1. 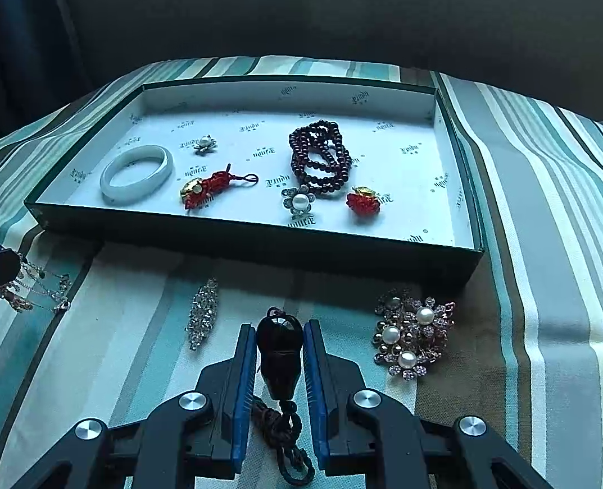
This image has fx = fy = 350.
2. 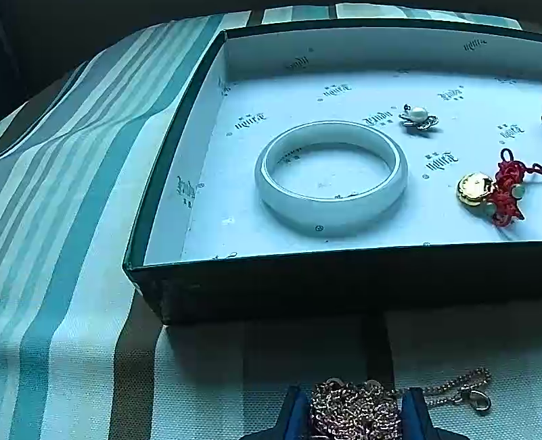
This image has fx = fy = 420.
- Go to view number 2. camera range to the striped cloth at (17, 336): 15.6 cm
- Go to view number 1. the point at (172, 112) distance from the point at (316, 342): 34.8 cm
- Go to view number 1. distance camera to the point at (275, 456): 13.6 cm
